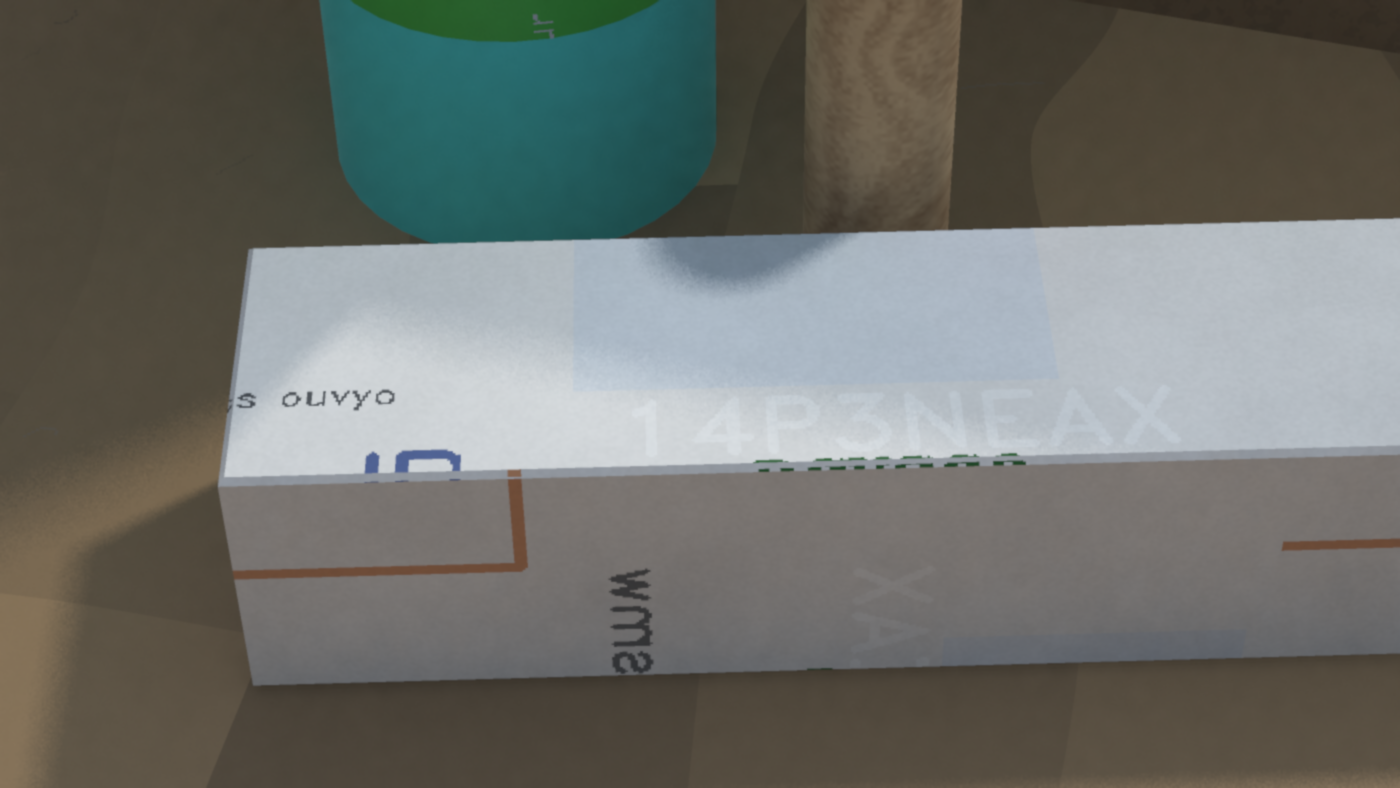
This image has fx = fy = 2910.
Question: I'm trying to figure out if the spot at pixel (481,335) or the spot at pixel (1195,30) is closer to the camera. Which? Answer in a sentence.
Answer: From the camera's viewpoint, the closer of the spot at pixel (481,335) and the spot at pixel (1195,30) is the spot at pixel (481,335).

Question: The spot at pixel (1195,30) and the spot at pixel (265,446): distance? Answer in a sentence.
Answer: As the crow flies, the spot at pixel (1195,30) to the spot at pixel (265,446) is 0.194 m.

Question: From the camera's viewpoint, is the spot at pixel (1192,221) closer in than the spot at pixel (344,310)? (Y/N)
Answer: N

